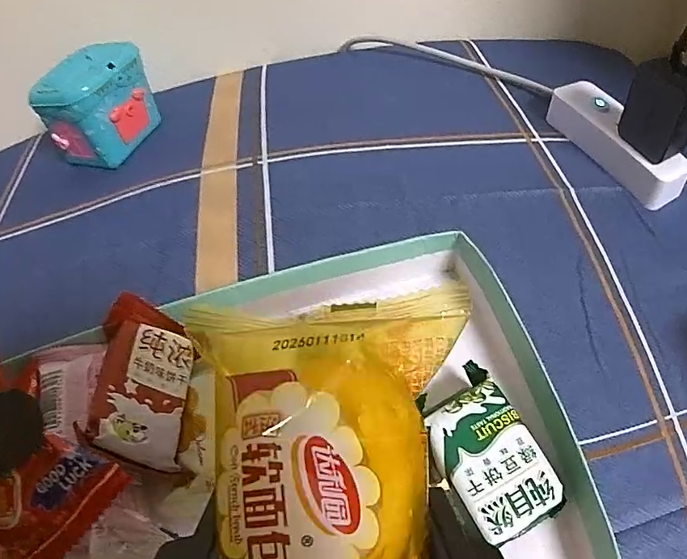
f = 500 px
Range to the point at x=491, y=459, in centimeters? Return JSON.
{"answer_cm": 18.2}

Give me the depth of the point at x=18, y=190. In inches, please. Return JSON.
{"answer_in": 14.6}

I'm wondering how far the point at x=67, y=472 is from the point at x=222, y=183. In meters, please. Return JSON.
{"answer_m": 0.245}

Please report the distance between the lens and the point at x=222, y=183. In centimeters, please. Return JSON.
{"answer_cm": 32.9}

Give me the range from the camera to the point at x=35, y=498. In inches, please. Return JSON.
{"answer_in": 4.1}

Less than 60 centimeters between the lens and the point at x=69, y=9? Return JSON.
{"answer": true}

